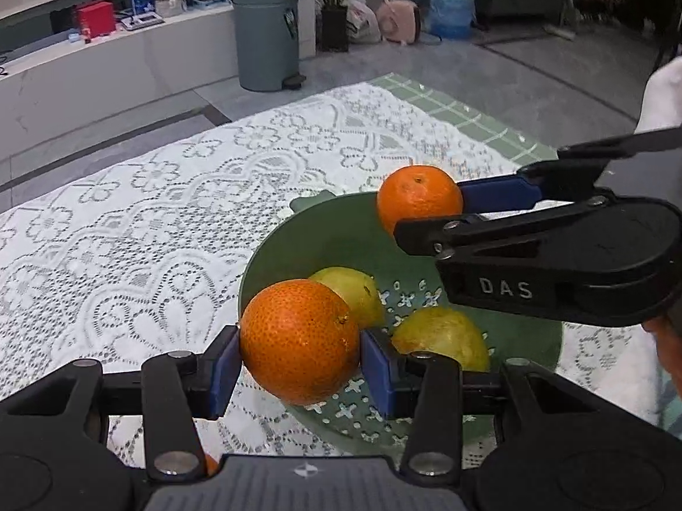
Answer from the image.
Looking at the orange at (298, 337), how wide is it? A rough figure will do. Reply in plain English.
About 4 centimeters, judging by the image.
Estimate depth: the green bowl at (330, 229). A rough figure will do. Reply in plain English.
About 32 centimeters from the camera.
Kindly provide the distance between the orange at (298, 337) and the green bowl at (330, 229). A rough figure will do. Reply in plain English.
Roughly 19 centimeters.
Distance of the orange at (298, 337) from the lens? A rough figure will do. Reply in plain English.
Roughly 13 centimeters from the viewpoint.
